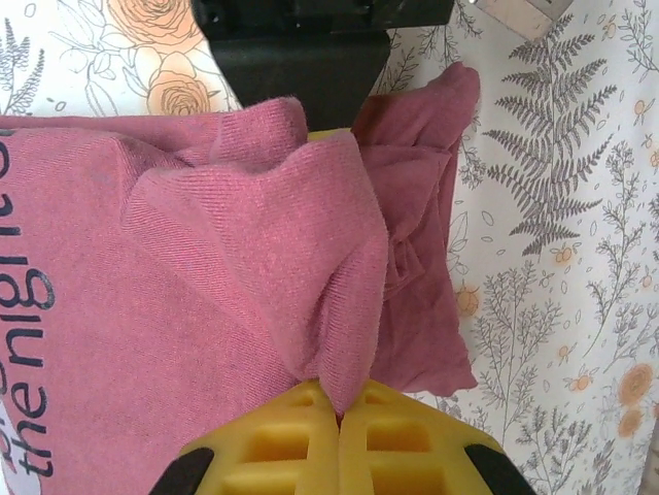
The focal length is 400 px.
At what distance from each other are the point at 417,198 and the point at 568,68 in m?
0.135

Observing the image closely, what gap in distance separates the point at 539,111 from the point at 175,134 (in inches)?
8.09

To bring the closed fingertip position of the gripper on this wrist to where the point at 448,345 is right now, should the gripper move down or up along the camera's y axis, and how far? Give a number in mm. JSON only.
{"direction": "down", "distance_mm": 23}

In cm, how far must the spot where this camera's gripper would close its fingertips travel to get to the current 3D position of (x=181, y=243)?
5.3

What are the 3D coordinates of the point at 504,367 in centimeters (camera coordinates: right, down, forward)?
(12.2, 8.6, 28.5)

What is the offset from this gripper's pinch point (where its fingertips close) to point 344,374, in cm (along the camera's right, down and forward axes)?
(0.1, -1.1, -1.5)

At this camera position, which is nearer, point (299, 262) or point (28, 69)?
point (299, 262)

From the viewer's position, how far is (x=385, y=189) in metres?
0.192

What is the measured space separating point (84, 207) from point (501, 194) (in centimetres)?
21.8

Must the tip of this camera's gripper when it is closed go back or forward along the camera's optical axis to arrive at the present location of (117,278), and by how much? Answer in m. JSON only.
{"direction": "forward", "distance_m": 0.027}

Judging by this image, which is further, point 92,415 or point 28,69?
point 28,69

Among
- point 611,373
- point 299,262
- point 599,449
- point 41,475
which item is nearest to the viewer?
point 299,262

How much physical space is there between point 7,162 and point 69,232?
2.8cm

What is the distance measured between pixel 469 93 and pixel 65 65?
0.588 feet

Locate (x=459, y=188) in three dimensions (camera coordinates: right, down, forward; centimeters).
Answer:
(7.4, -3.4, 23.4)

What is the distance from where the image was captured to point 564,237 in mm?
271

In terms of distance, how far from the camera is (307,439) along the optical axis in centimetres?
7.0

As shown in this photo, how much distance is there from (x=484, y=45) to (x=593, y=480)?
38.2cm

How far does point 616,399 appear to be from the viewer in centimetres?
33.9

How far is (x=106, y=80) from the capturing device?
0.165 meters

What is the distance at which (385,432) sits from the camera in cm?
7.1

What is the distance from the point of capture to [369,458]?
6.0cm

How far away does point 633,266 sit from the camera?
0.302 m

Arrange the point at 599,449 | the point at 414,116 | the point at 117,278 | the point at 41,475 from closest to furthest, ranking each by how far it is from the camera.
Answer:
the point at 117,278
the point at 41,475
the point at 414,116
the point at 599,449

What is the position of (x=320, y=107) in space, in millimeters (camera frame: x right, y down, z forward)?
(-4, -51, 146)

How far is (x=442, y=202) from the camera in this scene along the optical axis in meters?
0.225

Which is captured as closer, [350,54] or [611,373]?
[350,54]
